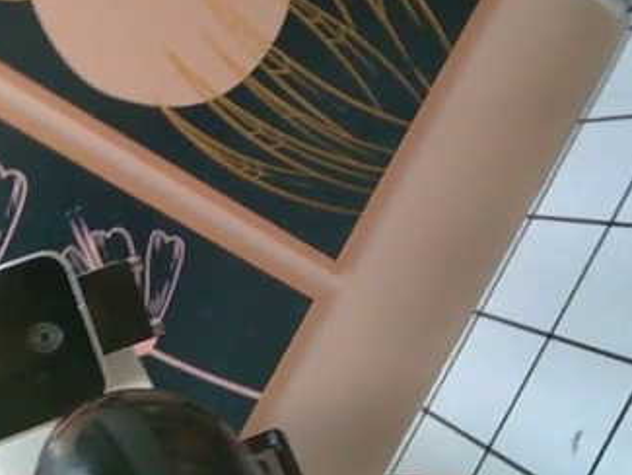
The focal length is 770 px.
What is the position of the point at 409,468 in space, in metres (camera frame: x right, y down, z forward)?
(0.079, 0.201, 0.690)

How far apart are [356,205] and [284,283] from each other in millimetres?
105

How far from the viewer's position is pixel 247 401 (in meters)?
0.743

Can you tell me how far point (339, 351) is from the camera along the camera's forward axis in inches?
30.32

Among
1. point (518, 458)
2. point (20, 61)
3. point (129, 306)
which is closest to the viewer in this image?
point (129, 306)

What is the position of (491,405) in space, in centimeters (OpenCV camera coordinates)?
(13.8, 13.6, 64.7)

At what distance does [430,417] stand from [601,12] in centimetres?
46.2

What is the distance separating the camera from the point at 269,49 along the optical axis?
73.3 cm

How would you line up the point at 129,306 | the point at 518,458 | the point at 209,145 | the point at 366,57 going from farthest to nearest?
the point at 366,57 → the point at 209,145 → the point at 518,458 → the point at 129,306

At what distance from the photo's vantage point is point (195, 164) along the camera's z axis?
714 millimetres

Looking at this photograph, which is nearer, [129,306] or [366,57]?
[129,306]

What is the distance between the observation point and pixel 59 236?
67.3 centimetres

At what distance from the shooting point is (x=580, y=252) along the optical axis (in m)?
0.653

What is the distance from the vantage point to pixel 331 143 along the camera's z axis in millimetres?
759

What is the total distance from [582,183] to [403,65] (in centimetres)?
20.5

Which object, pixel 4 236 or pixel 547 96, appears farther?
pixel 547 96

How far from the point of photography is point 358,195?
30.34 inches

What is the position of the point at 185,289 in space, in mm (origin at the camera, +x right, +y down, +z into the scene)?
(-123, 49, 717)

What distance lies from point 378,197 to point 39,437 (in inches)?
24.11

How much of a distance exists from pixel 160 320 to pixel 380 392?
0.766 ft

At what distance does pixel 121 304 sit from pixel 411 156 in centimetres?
61.4

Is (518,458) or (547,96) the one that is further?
(547,96)

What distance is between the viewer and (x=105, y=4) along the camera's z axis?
0.679 meters
